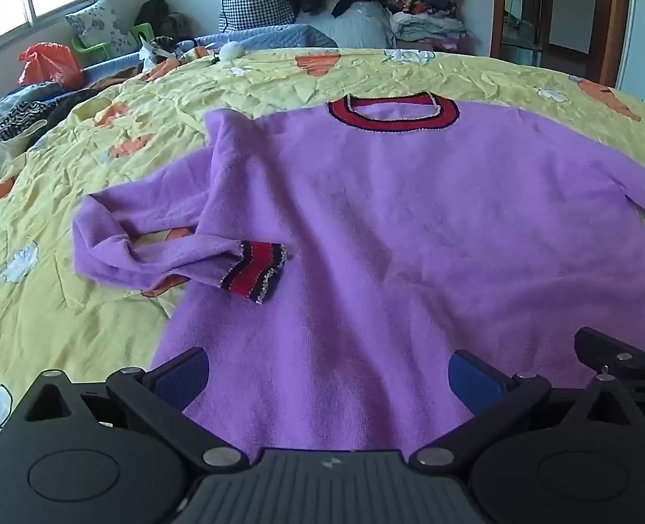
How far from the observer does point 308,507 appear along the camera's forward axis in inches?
1.87

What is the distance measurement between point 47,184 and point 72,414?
1.787 feet

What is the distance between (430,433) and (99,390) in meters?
0.17

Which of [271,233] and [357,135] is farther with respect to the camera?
[357,135]

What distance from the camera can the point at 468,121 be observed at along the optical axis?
16.17 inches

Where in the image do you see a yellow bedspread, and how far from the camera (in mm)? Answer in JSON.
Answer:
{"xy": [66, 320], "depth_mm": 263}

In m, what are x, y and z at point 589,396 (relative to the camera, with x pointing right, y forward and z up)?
(0.069, 0.071, -0.034)

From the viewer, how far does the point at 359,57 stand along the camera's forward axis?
0.65 m

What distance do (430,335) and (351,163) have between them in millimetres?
204

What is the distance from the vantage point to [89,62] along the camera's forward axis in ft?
5.58

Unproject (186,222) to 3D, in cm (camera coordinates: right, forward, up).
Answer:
(-12.8, 32.7, 3.8)

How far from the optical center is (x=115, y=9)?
188.9 cm

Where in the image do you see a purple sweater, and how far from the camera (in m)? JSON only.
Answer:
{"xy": [383, 242], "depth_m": 0.282}

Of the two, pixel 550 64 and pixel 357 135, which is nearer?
pixel 357 135

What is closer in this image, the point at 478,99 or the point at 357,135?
the point at 357,135

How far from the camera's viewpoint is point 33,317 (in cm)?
26.9

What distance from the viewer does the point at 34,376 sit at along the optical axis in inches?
8.86

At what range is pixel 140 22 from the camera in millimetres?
2080

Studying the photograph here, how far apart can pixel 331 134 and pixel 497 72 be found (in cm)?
41.0
